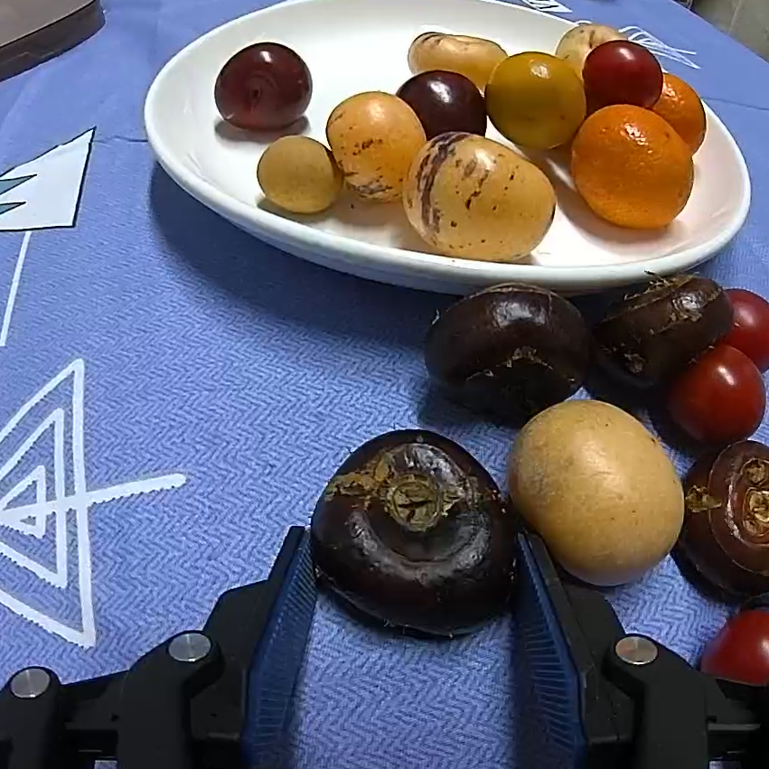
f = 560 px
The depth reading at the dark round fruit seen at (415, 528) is 4 in.
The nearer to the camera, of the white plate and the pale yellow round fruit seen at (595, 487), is the pale yellow round fruit.
